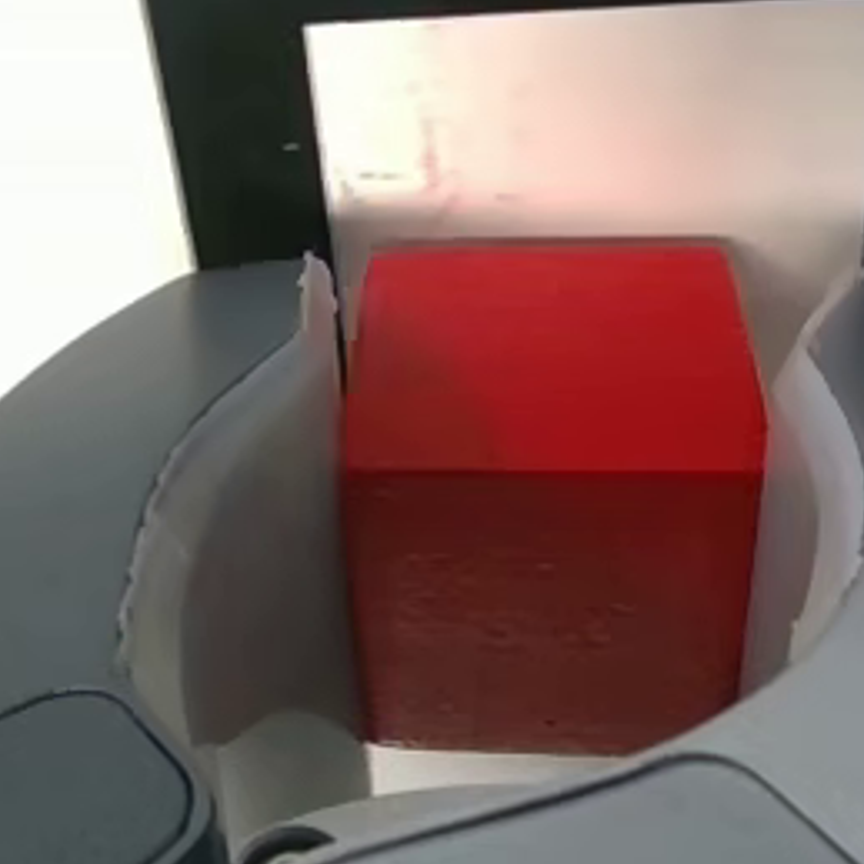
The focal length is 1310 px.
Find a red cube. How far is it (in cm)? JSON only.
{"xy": [552, 425], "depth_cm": 12.5}
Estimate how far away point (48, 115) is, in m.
0.155
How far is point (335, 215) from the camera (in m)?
0.156
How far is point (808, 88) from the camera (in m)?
0.138
